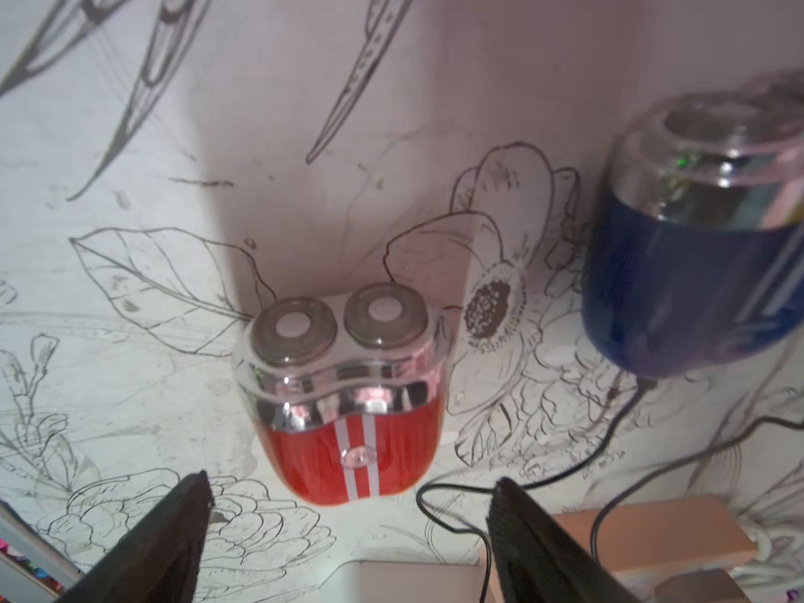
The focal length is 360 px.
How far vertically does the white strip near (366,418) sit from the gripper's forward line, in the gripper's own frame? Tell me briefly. 1.0 inches up.
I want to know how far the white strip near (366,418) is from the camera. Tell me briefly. Roughly 3.4 inches.
